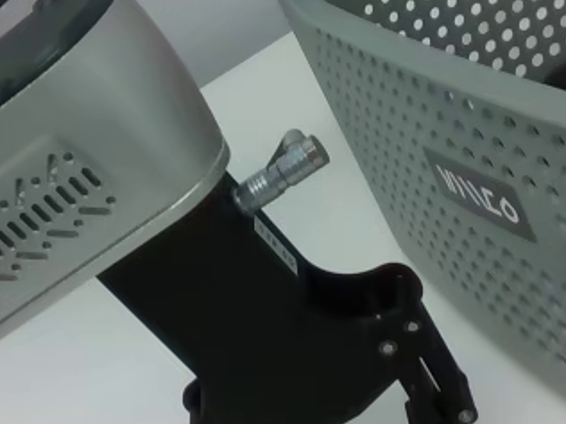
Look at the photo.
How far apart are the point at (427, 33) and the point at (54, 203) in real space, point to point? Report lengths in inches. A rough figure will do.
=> 14 in
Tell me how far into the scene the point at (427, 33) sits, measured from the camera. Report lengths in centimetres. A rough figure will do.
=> 54 cm
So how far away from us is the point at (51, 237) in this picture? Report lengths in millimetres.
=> 229 mm
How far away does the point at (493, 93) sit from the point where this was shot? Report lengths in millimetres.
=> 292 mm
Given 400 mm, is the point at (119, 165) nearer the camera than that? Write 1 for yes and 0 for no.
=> 1
